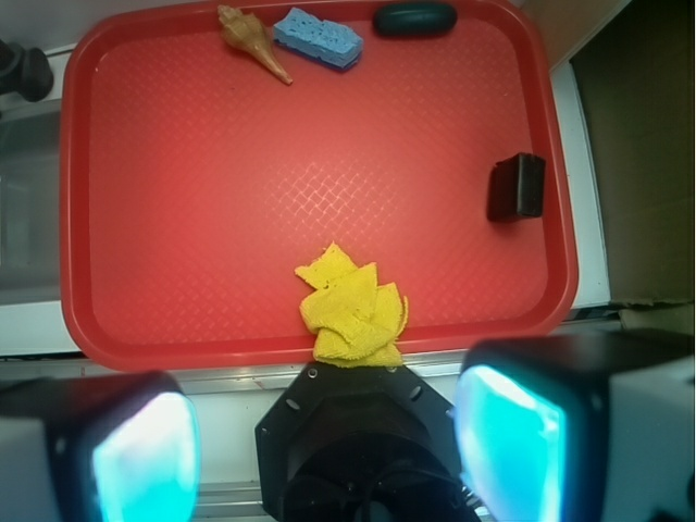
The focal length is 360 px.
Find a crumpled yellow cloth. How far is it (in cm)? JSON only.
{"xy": [353, 308], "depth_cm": 25.8}
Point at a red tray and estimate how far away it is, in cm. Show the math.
Location: (197, 218)
Edges: (60, 193), (563, 163)
Apparent span = √((563 − 60)² + (193 − 163)²) = 504 px
Actual span ≈ 42.8 cm
Distance from the camera = focal length × actual span / apparent span = 360 × 42.8 / 504 = 30.6 cm
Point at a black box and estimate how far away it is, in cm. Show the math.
Location: (517, 188)
Edges: (514, 220), (518, 154)
Apparent span = √((518 − 514)² + (220 − 154)²) = 66 px
Actual span ≈ 5.3 cm
Distance from the camera = focal length × actual span / apparent span = 360 × 5.3 / 66 = 28.9 cm
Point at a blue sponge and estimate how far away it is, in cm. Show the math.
Location: (318, 37)
Edges: (278, 22), (359, 55)
Apparent span = √((359 − 278)² + (55 − 22)²) = 87 px
Actual span ≈ 7.7 cm
Distance from the camera = focal length × actual span / apparent span = 360 × 7.7 / 87 = 31.9 cm
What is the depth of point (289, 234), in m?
0.303
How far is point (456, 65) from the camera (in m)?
0.321
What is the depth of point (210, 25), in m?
0.308
